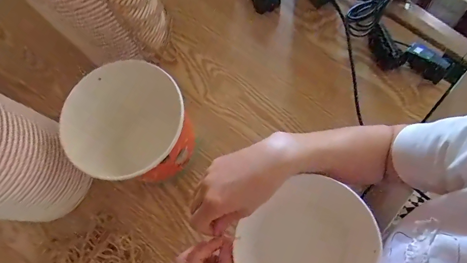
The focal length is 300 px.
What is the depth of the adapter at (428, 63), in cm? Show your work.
Opposite edges: (407, 48), (445, 76)
Real size ≈ 7.7 cm
Size in the image = √((445 - 407)² + (76 - 48)²) = 47 px
Depth = focal length · real size / size in the image = 300 · 7.7 / 47 = 49.1 cm
